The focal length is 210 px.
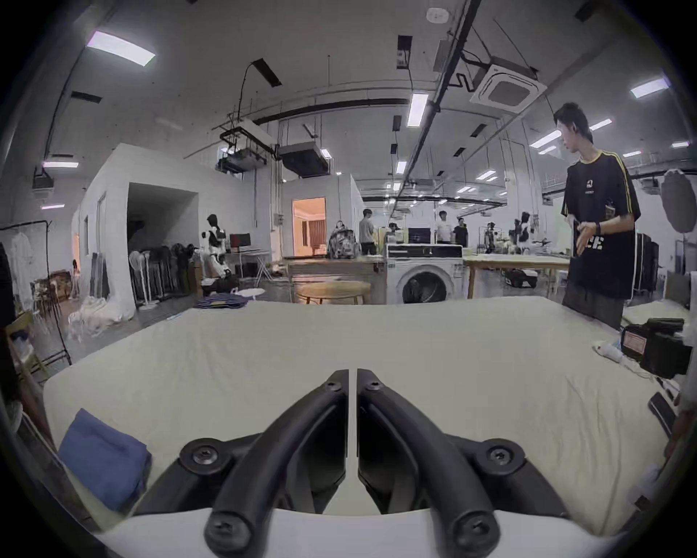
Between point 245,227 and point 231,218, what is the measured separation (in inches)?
25.98

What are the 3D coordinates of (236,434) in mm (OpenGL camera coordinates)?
(-193, -268, -256)

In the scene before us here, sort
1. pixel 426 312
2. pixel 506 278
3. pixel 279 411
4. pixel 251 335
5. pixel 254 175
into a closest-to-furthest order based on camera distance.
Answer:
pixel 279 411 < pixel 251 335 < pixel 426 312 < pixel 506 278 < pixel 254 175

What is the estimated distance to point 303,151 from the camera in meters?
4.609

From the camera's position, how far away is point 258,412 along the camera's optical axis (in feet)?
1.048

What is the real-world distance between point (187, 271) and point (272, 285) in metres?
2.064

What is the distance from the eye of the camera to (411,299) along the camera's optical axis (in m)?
1.569

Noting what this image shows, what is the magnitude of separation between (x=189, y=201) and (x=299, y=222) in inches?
144.02

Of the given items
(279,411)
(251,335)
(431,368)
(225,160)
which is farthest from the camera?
(225,160)

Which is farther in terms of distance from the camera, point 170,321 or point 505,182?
point 505,182

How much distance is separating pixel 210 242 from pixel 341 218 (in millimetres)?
4058

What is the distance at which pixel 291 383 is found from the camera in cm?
42.2

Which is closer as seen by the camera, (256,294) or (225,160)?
(256,294)

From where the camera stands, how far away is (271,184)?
18.694 feet

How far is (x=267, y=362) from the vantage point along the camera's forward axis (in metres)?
0.499

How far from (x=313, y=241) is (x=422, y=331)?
6495 millimetres

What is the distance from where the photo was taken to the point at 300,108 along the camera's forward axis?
3.158 m

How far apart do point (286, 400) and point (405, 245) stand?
1.307 m

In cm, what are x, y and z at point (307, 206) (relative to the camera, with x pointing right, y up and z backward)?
(-138.2, 243.8, -659.6)

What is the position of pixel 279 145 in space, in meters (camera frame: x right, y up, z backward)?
(-2.037, 3.939, -5.030)

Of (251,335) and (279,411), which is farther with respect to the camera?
(251,335)

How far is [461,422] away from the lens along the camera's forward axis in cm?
27.8

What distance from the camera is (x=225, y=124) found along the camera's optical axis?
3.520 metres
